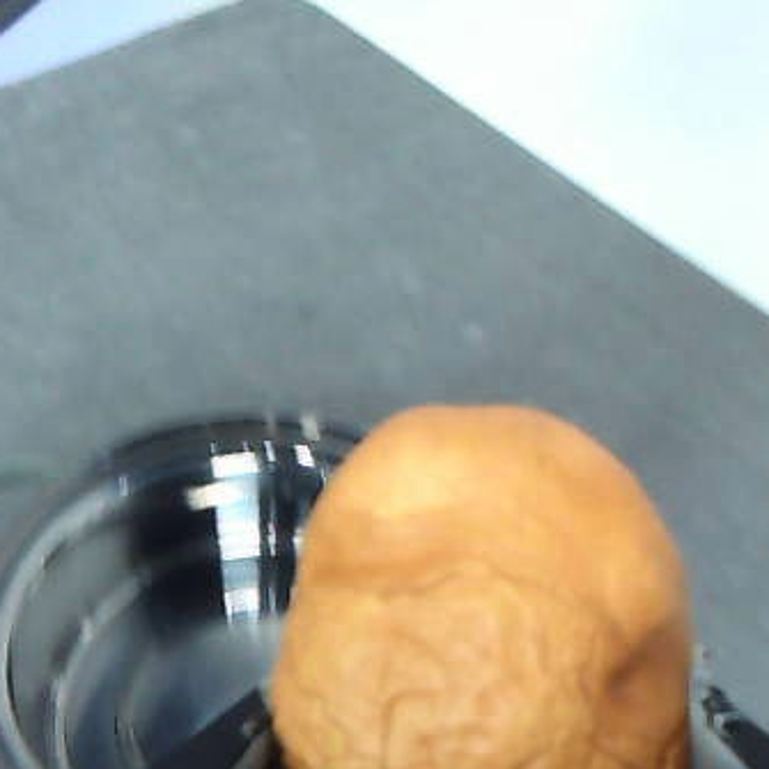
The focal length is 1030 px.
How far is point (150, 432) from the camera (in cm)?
48.7
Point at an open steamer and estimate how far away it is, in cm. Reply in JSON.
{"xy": [122, 630], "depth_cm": 51.8}
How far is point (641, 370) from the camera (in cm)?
76.5
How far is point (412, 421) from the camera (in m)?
0.13
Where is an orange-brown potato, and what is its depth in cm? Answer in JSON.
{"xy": [485, 678], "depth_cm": 10.3}
